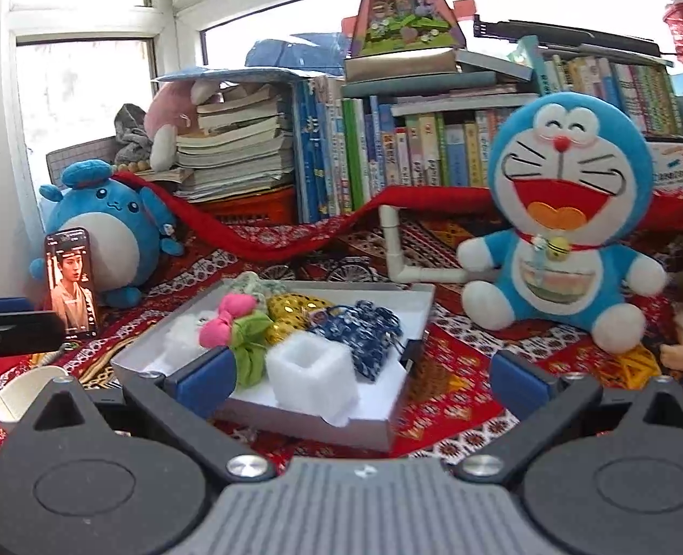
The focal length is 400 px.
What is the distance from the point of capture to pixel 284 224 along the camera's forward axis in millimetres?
589

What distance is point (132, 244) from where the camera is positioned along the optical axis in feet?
1.866

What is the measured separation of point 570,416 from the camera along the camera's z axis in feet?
0.220

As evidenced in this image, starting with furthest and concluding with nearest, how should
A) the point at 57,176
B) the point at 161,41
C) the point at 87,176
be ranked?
the point at 161,41, the point at 57,176, the point at 87,176

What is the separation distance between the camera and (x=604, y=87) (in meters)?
0.430

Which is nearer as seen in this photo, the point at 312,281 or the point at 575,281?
the point at 575,281

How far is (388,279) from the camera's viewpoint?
1.868 ft

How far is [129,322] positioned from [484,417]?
499 mm

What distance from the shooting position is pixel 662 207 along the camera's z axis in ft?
1.184

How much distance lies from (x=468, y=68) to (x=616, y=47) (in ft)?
0.783

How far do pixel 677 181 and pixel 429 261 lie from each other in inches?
14.92

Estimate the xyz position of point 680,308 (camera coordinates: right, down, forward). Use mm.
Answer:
(336, 37, 297)

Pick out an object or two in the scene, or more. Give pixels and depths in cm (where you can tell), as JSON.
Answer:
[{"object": "foam cube", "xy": [312, 374], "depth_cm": 29.1}, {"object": "Doraemon plush", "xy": [561, 212], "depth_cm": 32.1}, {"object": "paper cup", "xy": [26, 396]}]

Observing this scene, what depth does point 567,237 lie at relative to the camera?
0.329 metres

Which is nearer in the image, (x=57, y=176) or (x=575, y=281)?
(x=575, y=281)

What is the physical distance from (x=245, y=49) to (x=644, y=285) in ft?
2.807

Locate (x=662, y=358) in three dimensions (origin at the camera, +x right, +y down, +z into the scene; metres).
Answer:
(0.285, 0.078, 0.272)

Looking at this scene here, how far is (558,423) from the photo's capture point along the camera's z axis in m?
0.066
